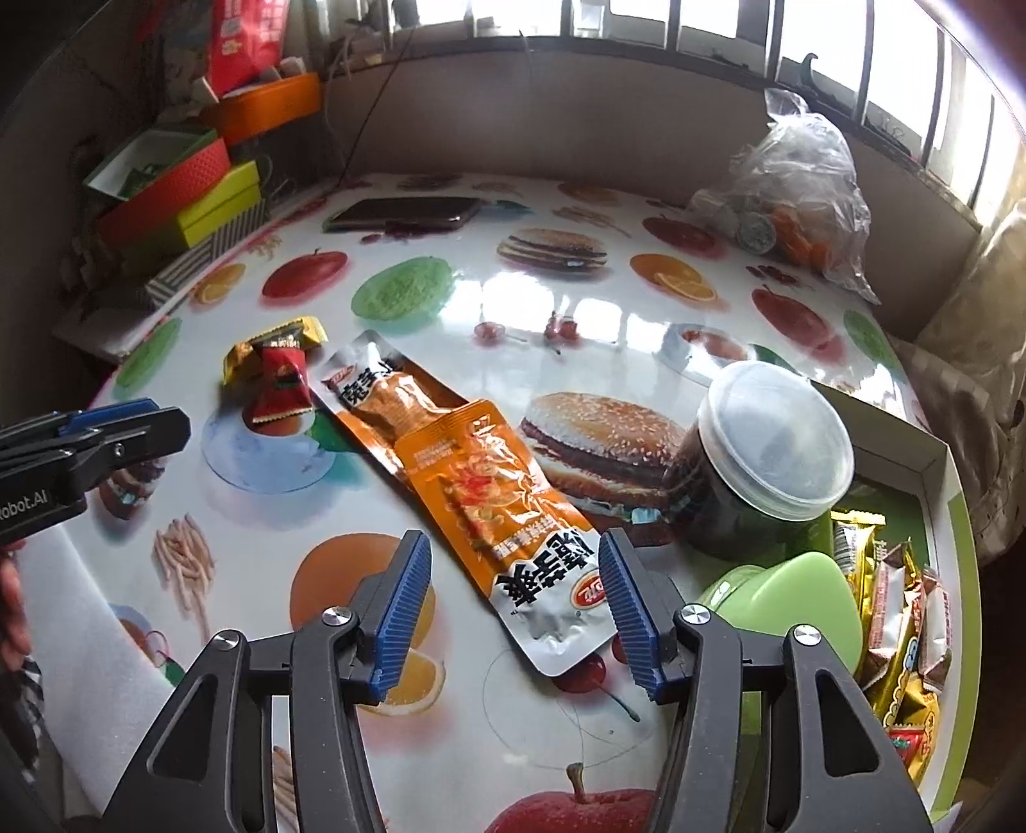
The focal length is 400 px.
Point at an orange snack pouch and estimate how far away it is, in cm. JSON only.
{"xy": [529, 550], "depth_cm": 14.9}
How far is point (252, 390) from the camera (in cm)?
21.3
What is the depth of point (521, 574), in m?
0.144
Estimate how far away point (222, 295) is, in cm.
29.2
